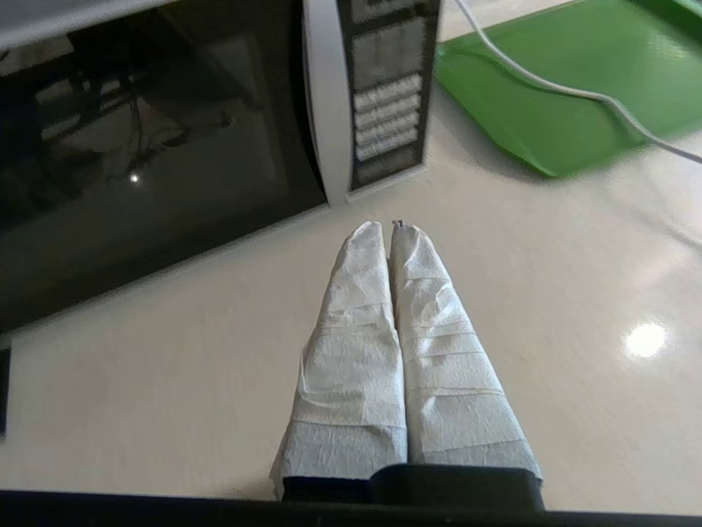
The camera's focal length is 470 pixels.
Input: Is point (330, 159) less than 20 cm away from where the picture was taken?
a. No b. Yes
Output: a
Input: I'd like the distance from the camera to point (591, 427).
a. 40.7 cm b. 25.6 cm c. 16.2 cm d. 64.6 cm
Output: a
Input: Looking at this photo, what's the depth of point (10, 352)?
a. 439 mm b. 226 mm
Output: a
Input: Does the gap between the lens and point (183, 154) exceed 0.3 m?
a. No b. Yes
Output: b
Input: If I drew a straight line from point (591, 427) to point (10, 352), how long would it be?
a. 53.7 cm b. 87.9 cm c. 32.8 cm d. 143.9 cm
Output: a
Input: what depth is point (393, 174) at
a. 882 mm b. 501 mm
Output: b
